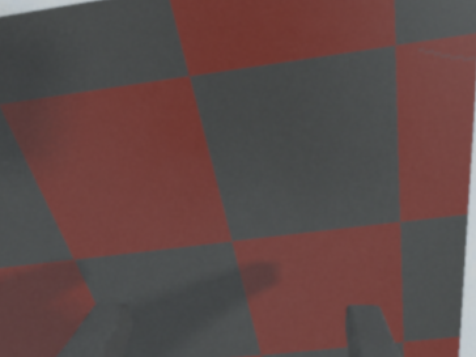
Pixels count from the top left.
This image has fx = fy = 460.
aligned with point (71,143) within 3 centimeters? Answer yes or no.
no
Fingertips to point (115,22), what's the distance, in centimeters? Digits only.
6.6
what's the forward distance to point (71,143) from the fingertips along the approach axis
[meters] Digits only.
0.028
